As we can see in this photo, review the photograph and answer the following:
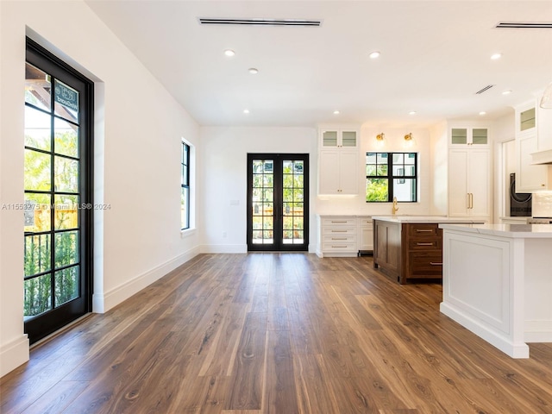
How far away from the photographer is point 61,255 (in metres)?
2.28

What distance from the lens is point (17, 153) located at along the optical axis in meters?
1.73

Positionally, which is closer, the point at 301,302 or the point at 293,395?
the point at 293,395

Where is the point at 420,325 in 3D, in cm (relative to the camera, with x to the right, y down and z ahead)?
(121, 100, 235)

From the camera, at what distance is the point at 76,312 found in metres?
2.42

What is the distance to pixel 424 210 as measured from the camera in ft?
20.2

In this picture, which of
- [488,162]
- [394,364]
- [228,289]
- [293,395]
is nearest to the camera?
[293,395]

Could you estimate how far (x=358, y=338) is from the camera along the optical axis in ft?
6.90

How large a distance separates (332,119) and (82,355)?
5.20 meters

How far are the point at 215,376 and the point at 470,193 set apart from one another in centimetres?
584

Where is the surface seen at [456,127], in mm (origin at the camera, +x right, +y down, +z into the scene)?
(3588, -1584, 5555)

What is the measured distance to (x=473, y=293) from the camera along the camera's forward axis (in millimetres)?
2252

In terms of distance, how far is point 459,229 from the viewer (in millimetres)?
2389

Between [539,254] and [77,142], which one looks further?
[77,142]

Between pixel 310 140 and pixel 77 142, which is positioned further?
pixel 310 140

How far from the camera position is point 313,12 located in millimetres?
2432

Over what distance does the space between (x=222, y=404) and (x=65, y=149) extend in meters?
2.28

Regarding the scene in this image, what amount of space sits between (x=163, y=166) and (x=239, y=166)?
2.27m

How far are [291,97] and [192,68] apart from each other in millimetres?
1573

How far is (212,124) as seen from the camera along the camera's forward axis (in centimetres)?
599

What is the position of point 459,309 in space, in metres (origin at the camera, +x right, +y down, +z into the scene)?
(1.59, 0.89, 2.43)

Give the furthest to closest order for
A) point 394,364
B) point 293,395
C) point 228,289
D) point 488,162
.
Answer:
1. point 488,162
2. point 228,289
3. point 394,364
4. point 293,395

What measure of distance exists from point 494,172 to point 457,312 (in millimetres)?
4461
